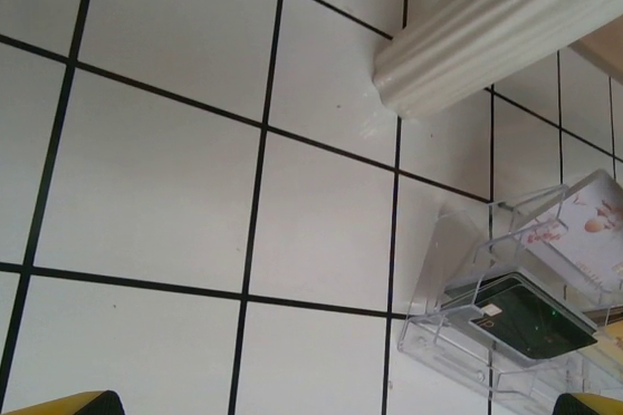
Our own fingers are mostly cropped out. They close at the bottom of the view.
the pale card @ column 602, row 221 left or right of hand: right
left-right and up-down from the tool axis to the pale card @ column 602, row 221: 14.9 cm to the right, then 2.1 cm down
